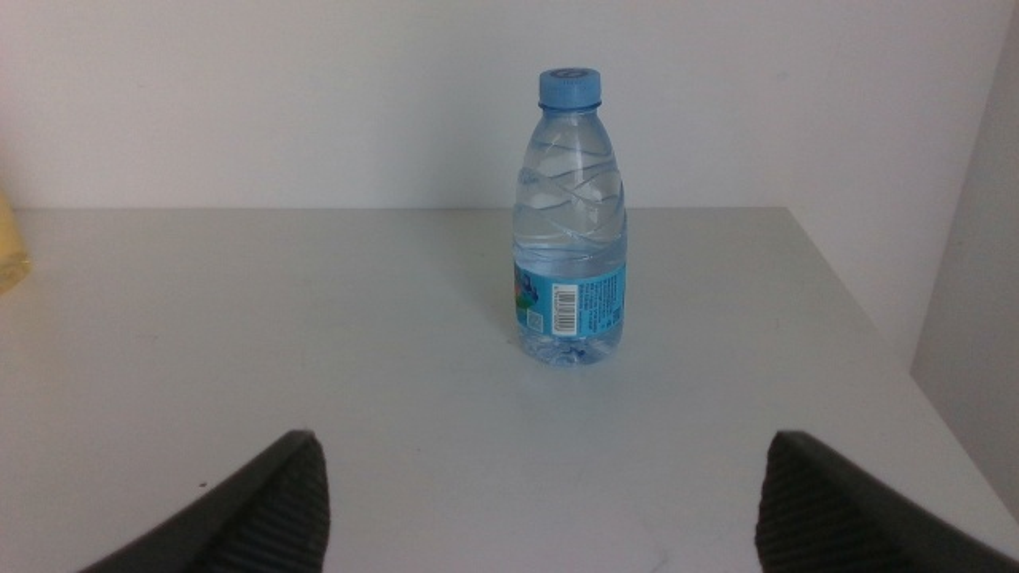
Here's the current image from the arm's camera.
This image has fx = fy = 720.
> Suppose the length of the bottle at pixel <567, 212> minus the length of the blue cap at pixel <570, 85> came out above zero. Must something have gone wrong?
No
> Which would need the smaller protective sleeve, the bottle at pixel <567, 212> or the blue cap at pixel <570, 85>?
The blue cap
